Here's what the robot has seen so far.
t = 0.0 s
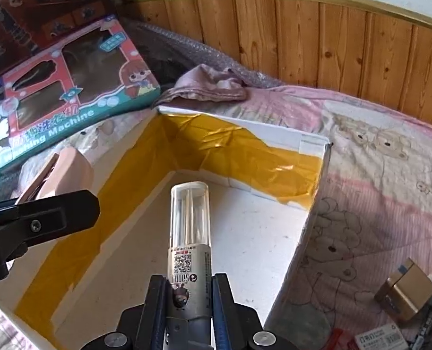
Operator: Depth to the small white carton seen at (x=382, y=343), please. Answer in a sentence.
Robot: That's 22 cm.
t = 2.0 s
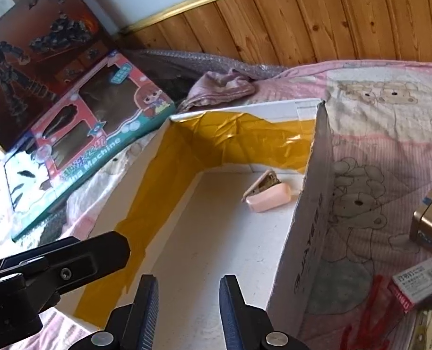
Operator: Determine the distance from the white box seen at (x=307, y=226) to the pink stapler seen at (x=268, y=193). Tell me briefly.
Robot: roughly 14 cm
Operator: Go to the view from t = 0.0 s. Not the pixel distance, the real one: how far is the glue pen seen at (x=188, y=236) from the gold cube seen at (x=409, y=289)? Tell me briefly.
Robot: Close to 26 cm.
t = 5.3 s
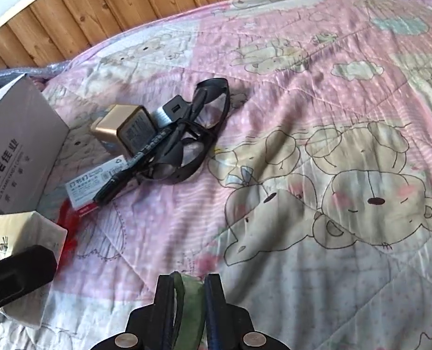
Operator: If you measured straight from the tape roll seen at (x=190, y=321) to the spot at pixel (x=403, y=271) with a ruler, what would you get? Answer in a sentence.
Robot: They're about 14 cm apart.
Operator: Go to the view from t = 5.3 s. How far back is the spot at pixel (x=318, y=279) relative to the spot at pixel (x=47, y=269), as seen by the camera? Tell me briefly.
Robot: Something like 6 cm.
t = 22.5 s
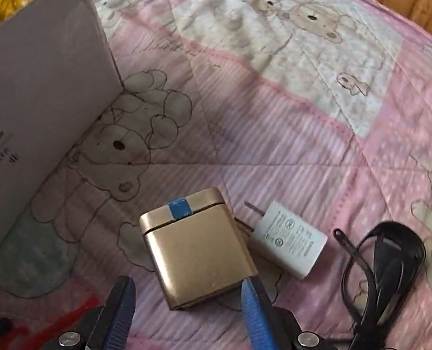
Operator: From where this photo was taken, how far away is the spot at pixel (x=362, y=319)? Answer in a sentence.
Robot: It's about 14 cm away.
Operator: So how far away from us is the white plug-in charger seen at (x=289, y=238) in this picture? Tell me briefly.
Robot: Roughly 17 cm from the viewpoint.
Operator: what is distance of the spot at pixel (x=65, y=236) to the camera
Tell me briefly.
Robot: Roughly 19 cm from the viewpoint.
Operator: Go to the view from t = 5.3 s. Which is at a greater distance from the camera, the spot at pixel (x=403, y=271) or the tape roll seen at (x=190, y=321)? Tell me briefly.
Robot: Farther: the spot at pixel (x=403, y=271)
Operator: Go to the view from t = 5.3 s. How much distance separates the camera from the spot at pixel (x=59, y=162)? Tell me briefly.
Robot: 37 cm from the camera.
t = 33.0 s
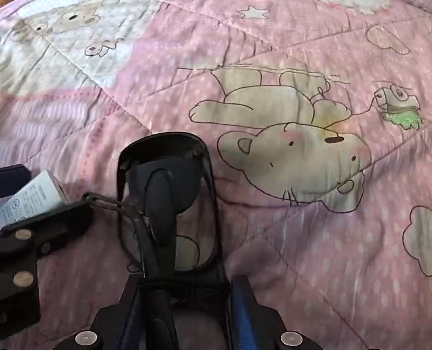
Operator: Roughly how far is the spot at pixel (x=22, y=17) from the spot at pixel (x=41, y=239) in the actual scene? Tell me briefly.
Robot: Roughly 40 cm.
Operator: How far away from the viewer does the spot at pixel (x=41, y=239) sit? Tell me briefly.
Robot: 10 cm.
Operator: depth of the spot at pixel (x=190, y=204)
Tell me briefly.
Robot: 13 cm.
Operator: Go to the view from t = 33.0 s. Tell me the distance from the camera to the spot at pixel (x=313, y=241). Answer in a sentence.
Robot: It's about 13 cm away.
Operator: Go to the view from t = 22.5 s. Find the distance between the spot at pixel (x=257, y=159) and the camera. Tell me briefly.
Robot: 21 cm.
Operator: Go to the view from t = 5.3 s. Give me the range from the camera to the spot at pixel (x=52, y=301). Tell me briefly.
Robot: Close to 22 cm.
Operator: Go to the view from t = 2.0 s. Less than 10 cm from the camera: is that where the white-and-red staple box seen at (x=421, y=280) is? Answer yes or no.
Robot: no
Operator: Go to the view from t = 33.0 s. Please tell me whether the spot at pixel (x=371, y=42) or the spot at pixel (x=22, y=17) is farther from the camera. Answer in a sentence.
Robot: The spot at pixel (x=22, y=17) sits farther back.
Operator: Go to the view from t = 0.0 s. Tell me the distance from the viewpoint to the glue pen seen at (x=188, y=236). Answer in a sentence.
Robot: It's about 13 cm away.
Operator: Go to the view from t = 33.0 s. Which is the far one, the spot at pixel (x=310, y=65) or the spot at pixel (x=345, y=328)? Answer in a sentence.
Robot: The spot at pixel (x=310, y=65) is the more distant one.
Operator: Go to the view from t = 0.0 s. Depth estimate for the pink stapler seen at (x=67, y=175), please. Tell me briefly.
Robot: About 14 cm.
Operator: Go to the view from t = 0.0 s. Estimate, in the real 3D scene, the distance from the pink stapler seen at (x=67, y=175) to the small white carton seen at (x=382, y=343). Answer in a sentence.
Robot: It's about 31 cm.
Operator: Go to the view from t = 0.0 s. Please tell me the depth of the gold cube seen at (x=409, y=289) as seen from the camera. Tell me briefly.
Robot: Approximately 24 cm.
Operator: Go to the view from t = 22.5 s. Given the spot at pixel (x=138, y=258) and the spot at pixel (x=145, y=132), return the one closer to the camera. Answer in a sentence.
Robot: The nearer one is the spot at pixel (x=138, y=258).
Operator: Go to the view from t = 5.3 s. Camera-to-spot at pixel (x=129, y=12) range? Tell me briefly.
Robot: 57 cm, roughly.
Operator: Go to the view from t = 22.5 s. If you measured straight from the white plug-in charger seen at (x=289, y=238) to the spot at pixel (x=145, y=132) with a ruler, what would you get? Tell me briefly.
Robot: Close to 13 cm.
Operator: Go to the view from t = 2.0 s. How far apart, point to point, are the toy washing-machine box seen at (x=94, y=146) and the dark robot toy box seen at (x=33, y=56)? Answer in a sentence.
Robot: It comes to 36 cm.
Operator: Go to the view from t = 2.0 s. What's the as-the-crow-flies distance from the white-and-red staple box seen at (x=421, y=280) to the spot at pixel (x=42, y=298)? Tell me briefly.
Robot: Just about 29 cm.
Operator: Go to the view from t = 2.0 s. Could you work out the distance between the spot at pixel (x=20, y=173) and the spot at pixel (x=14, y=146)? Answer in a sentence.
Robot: My estimate is 11 cm.
